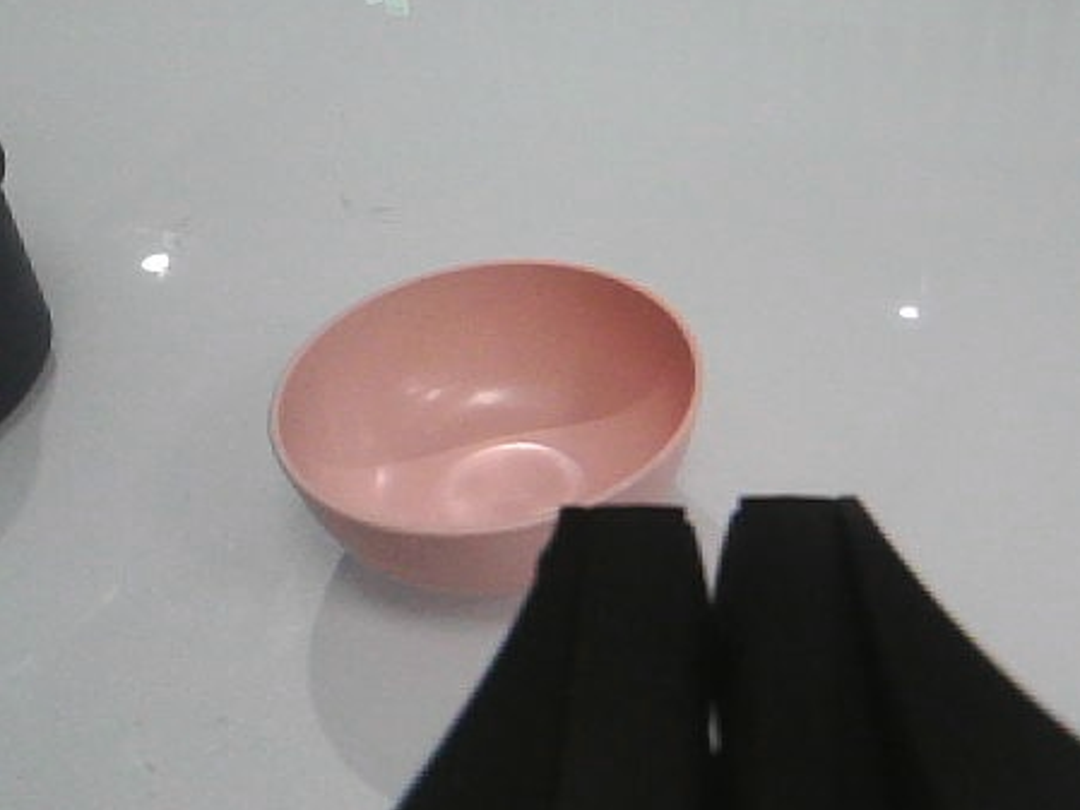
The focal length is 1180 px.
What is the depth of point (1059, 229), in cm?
55.0
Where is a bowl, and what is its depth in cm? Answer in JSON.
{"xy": [484, 397], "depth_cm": 42.4}
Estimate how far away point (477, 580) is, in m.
0.336
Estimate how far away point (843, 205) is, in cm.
57.1
